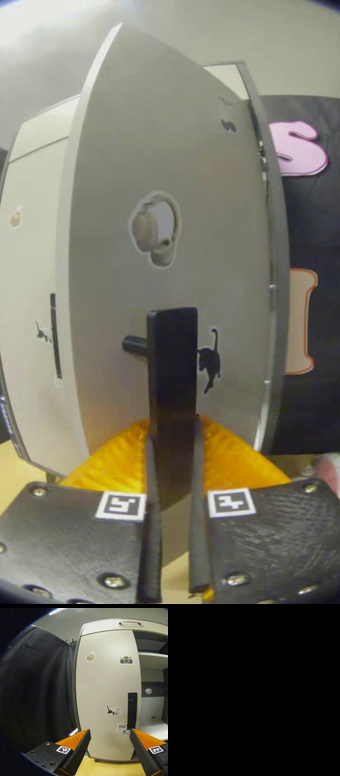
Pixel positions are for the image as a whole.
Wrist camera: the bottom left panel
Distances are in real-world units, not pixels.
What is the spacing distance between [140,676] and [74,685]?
0.253 meters

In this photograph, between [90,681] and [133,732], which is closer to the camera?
[133,732]

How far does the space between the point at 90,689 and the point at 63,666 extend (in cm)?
70.9

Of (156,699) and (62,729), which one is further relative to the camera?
(62,729)

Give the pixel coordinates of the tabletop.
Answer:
(110, 772)

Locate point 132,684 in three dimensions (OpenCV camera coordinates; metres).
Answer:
(0.153, -0.029, 0.222)

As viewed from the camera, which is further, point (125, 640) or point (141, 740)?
point (125, 640)

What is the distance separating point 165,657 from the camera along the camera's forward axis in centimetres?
17.1

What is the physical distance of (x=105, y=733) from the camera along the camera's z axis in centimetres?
28.5

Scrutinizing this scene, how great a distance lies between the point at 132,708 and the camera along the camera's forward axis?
196mm

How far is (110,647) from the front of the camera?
0.825ft

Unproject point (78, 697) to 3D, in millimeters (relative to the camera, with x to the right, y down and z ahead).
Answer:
(-21, 28, 329)

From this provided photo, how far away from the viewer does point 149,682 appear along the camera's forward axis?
406 mm

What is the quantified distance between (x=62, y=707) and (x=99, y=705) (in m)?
0.644

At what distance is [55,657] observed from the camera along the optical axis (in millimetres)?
737

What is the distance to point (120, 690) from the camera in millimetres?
245

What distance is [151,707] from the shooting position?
0.403 meters

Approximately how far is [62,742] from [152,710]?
607 millimetres
